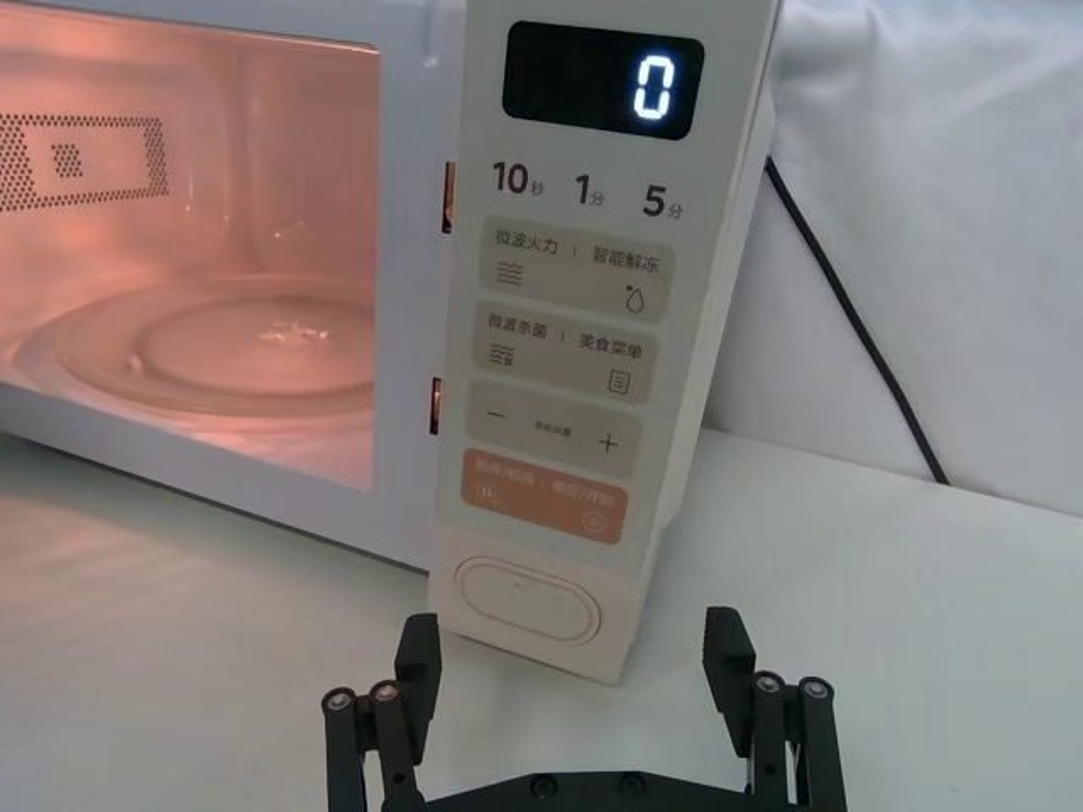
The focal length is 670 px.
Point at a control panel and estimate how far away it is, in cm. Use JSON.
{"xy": [593, 339], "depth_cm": 20.1}
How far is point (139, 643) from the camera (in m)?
0.261
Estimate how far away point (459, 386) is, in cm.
22.2
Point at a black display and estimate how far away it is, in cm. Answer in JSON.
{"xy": [601, 80], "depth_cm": 17.4}
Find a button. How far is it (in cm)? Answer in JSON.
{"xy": [527, 599], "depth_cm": 24.8}
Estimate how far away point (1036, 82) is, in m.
0.365
